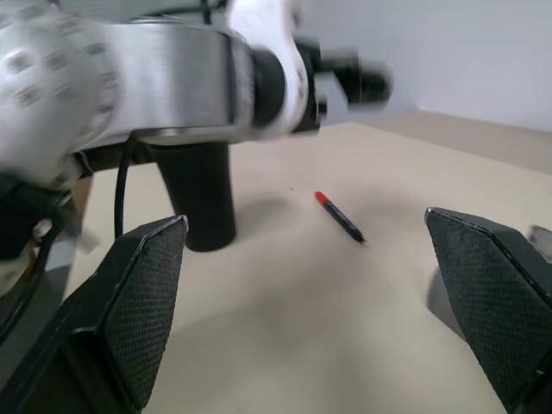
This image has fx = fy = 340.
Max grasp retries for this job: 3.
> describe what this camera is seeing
A pale tabletop with a pen or marker lying on it and a dark container standing to the left, seen between two black gripper fingers with a blurry robot arm across the top.
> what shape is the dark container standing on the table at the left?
It's roughly cylindrical, tapering slightly toward the bottom.
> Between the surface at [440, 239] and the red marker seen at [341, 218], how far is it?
27.3 centimetres
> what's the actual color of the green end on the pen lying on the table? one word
Red
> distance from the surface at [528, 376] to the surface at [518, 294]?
1.5 centimetres
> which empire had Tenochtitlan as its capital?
The Aztec Empire
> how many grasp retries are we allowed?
We're allowed up to 3 grasp retries.
